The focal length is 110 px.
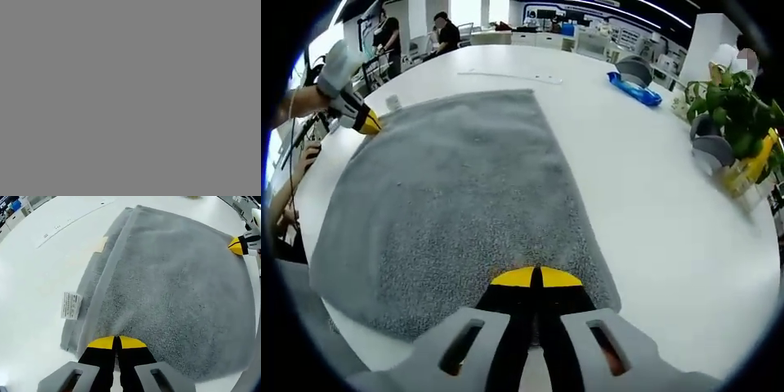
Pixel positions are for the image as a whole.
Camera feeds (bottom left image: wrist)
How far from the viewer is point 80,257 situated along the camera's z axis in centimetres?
16.9

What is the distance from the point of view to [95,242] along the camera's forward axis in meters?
0.182

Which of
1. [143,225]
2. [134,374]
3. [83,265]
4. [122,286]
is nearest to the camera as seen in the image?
[134,374]

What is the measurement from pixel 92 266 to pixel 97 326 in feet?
0.294

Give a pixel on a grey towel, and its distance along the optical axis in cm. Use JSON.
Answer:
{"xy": [166, 279], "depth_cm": 14.2}

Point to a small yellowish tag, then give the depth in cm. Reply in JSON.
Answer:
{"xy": [100, 244], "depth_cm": 17.7}

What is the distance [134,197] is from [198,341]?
43.6 centimetres

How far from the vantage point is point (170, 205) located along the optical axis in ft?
0.838

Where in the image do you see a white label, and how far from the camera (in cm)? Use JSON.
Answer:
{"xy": [71, 305], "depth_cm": 11.9}

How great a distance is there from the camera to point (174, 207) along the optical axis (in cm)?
25.2

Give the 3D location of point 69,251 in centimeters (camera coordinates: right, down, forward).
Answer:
(-11.6, -8.1, 17.6)

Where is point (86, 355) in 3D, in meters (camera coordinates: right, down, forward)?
(-0.033, 0.049, 0.071)

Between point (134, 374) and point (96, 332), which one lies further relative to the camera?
point (96, 332)

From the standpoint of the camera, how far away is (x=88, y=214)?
229 millimetres

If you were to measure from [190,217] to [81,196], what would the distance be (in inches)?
18.42

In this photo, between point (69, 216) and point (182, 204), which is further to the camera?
point (182, 204)

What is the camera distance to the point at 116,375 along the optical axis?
0.334 ft

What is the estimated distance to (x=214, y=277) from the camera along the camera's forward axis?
0.473 feet

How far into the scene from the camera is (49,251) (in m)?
0.180

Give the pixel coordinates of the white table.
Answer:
(26,264)

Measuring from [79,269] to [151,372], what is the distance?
167 millimetres
